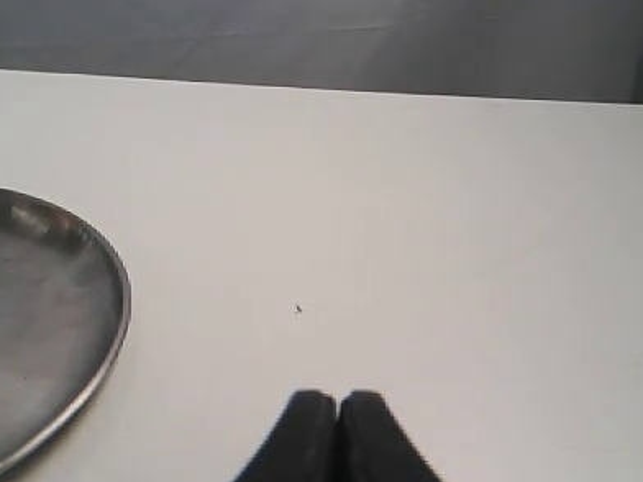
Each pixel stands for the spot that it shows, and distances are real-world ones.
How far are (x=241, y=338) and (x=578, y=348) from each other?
0.170 meters

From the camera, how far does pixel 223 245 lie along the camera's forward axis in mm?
469

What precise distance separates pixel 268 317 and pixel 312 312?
0.077 feet

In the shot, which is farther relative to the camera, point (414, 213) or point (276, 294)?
point (414, 213)

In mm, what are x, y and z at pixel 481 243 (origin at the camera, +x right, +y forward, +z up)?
(97, 489, -2)

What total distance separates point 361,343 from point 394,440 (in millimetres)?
307

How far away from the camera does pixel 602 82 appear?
1.025 metres

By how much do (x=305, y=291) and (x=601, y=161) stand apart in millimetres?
273

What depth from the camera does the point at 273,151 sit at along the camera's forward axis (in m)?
0.570

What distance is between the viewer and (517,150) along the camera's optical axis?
0.598 metres

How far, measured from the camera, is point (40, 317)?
1.296 ft

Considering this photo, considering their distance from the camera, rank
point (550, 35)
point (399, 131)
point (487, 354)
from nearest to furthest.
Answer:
point (487, 354)
point (399, 131)
point (550, 35)

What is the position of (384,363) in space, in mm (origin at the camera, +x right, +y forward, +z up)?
(31, 391, -60)

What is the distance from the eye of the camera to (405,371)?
0.387 m

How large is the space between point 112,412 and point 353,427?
0.878 ft

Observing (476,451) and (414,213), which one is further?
(414,213)

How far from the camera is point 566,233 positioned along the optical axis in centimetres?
50.4

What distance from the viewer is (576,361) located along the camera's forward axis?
402 mm

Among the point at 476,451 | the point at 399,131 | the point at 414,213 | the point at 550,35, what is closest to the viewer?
the point at 476,451

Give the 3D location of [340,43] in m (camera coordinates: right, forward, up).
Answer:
(0.023, 0.986, 0.239)

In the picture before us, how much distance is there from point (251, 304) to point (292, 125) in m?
0.220

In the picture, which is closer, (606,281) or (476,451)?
(476,451)

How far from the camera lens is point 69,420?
334 mm
